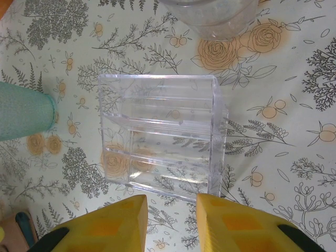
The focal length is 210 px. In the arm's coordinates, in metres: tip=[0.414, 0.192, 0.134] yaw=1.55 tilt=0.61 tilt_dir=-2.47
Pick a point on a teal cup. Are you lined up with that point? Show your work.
Teal cup: pixel (23, 112)
Spot straight below the gripper: (218, 164)
Offset right in the image ≈ -0.217 m
Offset up in the image ≈ 0.056 m
Image right, in the arm's axes = (cos(yaw), sin(yaw)) = (cos(1.55), sin(1.55)) = (0.021, 1.000)
Image up, in the arm's axes = (-sin(yaw), cos(yaw)) = (-1.000, 0.021)
Move = offset right × image right + offset up × image up = -0.217 × (0.021, 1.000) + 0.056 × (-1.000, 0.021) = (-0.061, -0.216) m
Target = tip + move = (0.414, 0.192) + (-0.061, -0.216) = (0.353, -0.024) m
Distance to move = √((-0.061)² + (-0.216)²) = 0.224 m
Lined up (within 0.02 m)? 0.224 ≥ 0.02, so no
